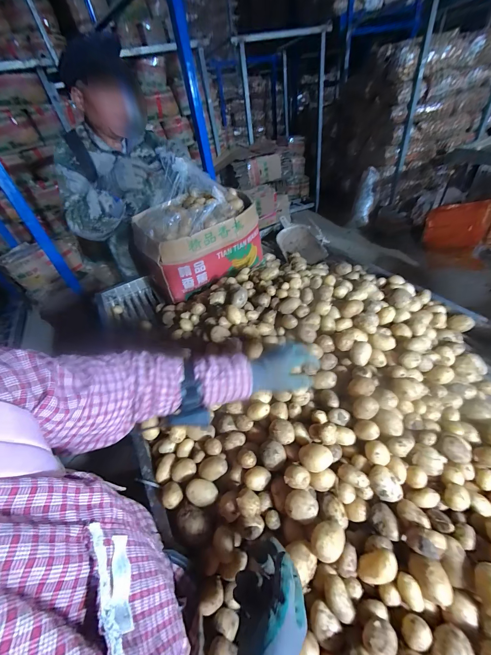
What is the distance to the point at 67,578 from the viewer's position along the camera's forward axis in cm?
18.5

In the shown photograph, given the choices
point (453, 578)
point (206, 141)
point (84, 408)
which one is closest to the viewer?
point (84, 408)

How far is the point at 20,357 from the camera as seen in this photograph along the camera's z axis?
245mm

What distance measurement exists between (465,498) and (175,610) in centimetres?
49.5

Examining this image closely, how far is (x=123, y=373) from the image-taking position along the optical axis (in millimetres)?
378

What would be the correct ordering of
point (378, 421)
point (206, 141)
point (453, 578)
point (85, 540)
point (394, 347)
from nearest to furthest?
point (85, 540) → point (453, 578) → point (378, 421) → point (394, 347) → point (206, 141)

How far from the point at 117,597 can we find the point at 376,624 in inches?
13.90

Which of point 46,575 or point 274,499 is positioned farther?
point 274,499

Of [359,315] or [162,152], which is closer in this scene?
[359,315]

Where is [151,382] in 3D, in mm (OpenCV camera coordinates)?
(-149, 89, 410)

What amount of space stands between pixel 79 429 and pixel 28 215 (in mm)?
1340

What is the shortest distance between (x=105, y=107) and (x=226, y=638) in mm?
1570

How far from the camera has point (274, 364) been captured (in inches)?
19.56

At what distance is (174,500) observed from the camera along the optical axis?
505mm

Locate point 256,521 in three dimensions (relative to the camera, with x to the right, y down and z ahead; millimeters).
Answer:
(21, 352, 466)

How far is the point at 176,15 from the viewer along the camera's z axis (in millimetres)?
1303

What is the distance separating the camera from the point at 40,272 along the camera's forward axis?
2080 mm

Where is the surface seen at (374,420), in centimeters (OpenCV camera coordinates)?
(26.6, 19.3, 53.0)

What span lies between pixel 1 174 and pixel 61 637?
152.8cm

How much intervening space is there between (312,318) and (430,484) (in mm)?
423

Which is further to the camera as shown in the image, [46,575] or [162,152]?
[162,152]

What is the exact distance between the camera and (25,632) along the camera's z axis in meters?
0.147

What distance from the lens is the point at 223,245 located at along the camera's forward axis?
3.005 feet
